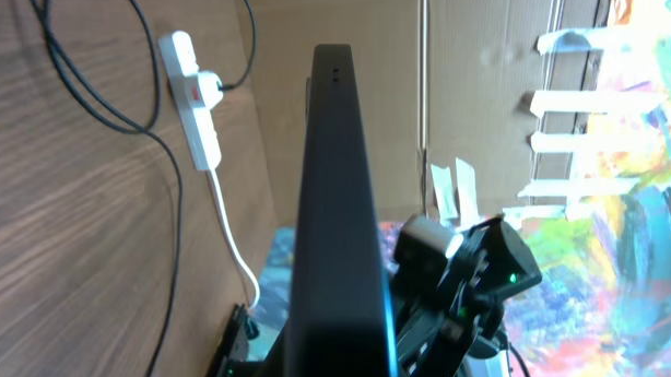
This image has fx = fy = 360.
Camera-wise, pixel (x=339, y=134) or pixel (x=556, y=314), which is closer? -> Pixel (x=339, y=134)
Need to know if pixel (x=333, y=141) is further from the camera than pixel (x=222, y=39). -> Nope
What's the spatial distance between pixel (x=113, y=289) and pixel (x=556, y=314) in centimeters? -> 135.6 cm
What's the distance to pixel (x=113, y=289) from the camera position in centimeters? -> 37.0 cm
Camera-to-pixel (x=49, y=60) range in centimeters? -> 31.6 cm
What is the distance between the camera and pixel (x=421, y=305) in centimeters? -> 28.0 cm
